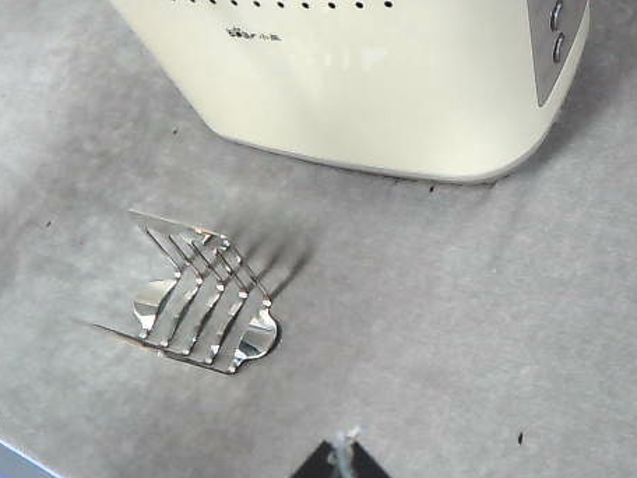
The axial distance from the jaws to the rack at (x=203, y=292) is 0.283 meters.
Taken left-right from the claw, the rack at (x=203, y=292) is located 0.097 meters to the left.
